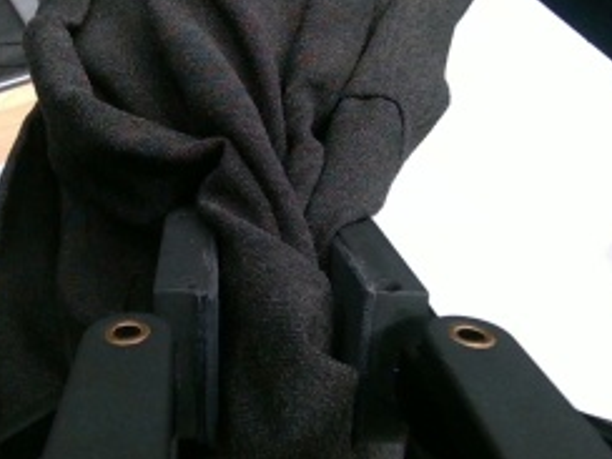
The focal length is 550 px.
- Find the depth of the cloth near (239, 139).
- 0.088m
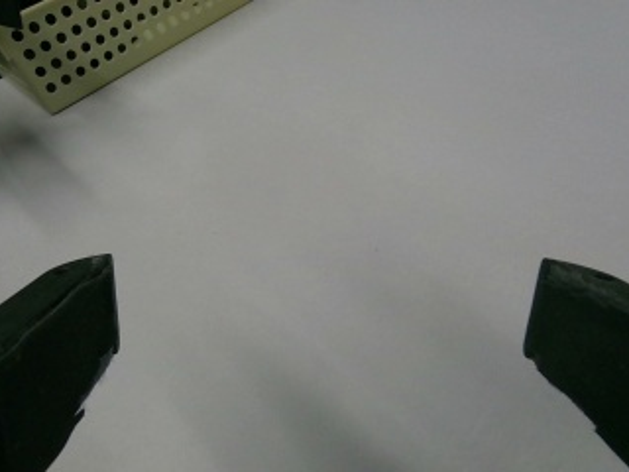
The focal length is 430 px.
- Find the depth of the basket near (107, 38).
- 0.351m
